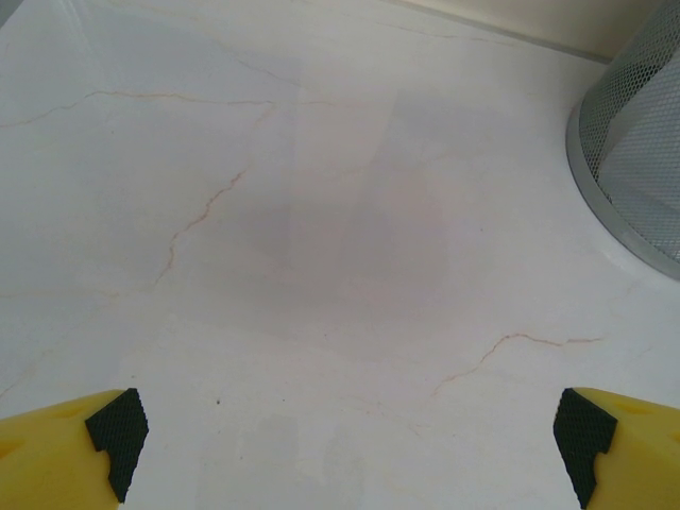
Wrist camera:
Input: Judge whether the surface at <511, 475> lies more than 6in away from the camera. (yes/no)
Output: Yes.
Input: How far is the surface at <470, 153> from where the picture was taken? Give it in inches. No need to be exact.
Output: 13in.
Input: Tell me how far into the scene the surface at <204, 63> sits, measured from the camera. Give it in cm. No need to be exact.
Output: 33cm.
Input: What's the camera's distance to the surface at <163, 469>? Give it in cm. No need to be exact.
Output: 21cm.
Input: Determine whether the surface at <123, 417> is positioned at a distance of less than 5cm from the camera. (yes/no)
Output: No.
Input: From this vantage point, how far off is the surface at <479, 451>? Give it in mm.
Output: 240mm.
